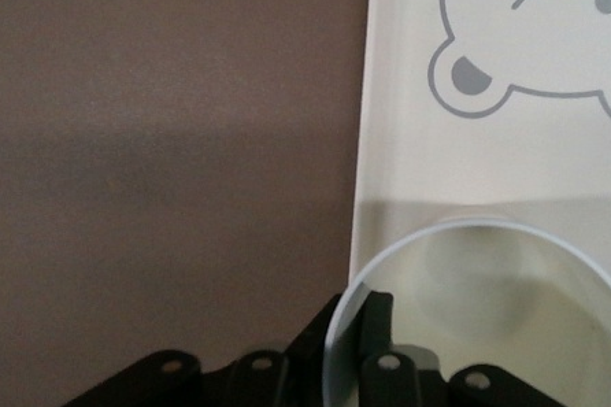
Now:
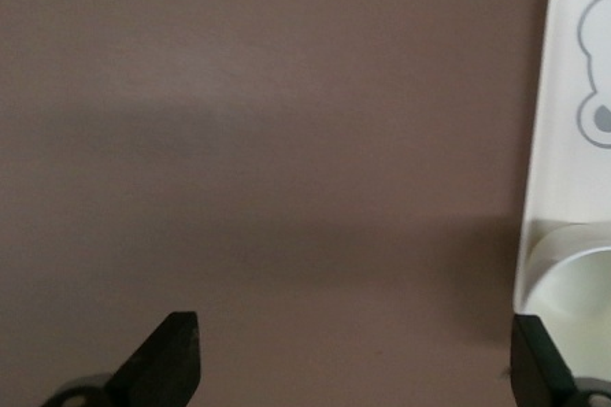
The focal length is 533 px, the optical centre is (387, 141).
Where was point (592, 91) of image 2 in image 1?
[447, 37]
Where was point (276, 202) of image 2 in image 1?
[41, 206]
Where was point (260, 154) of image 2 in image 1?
[20, 141]
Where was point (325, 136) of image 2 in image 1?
[101, 114]
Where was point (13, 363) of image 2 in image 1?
out of view
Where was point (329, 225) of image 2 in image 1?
[110, 236]
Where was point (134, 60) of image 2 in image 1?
out of view
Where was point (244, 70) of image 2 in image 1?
out of view
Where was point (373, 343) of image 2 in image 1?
hidden
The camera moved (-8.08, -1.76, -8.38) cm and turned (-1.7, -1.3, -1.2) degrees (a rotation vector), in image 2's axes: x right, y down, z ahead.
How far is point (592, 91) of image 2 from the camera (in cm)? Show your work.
In image 1: (447, 37)
Lens distortion: small
With the camera's turn undone = (447, 37) rotated by (1.7, 1.3, 1.2) degrees = (462, 22)
Shift in x = 462 − 592 = -130 px
Pixels from centre = 462 − 387 = 75 px
Depth = (focal length × move right − pixels from centre × move ahead) ÷ shift = (533 × (-8.08) − 75 × (-8.38)) ÷ (-130) = (-4306.64 − (-628.5)) ÷ (-130) = -3678.14 ÷ (-130) = 28.3 cm
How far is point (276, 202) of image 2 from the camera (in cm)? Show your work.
In image 1: (41, 206)
Lens distortion: small
With the camera's turn undone = (41, 206) rotated by (1.7, 1.3, 1.2) degrees = (58, 182)
Shift in x = 58 − 276 = -218 px
Pixels from centre = 58 − 387 = -329 px
Depth = (focal length × move right − pixels from centre × move ahead) ÷ shift = (533 × (-8.08) − (-329) × (-8.38)) ÷ (-218) = (-4306.64 − 2757.02) ÷ (-218) = -7063.66 ÷ (-218) = 32.4 cm
